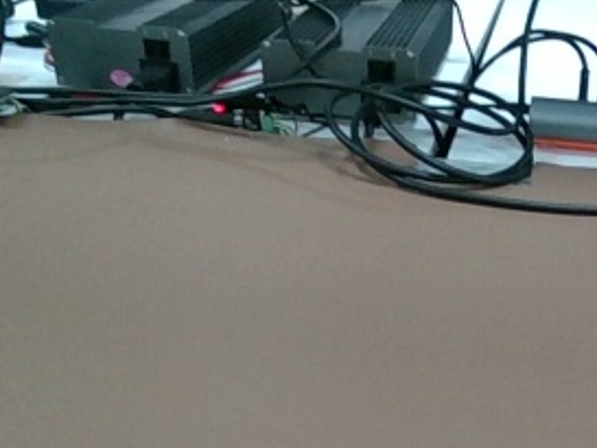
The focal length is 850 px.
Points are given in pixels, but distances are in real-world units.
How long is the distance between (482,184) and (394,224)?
77 millimetres

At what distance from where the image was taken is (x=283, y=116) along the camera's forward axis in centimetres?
65.9

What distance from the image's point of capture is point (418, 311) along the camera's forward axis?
0.415 meters

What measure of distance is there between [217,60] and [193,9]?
4.7 cm

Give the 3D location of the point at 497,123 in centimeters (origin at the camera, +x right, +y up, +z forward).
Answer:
(15.1, 7.7, 64.1)

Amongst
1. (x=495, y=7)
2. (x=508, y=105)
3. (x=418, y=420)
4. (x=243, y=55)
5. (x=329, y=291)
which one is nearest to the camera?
(x=418, y=420)

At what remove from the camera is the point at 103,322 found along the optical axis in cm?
42.1

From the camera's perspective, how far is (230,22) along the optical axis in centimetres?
75.7

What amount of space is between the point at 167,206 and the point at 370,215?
12.1 cm

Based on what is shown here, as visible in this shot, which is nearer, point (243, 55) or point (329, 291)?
point (329, 291)

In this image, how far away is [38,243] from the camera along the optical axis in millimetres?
497

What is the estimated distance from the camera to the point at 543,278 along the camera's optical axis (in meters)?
0.438

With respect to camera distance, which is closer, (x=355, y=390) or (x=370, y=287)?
(x=355, y=390)

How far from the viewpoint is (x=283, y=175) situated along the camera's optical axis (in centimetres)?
56.8

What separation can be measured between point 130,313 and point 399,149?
24.5cm

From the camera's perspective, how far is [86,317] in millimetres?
426

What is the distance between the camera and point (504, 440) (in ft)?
1.066

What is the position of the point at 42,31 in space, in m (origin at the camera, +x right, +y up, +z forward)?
(-0.242, 0.183, 0.903)

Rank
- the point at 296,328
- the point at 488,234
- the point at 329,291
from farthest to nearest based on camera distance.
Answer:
the point at 488,234 → the point at 329,291 → the point at 296,328

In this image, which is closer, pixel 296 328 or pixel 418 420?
pixel 418 420

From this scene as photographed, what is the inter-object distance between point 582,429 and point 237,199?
27.7 centimetres

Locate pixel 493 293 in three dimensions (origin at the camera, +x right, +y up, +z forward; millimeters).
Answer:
(100, -35, 427)

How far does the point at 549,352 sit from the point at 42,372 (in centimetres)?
22.5
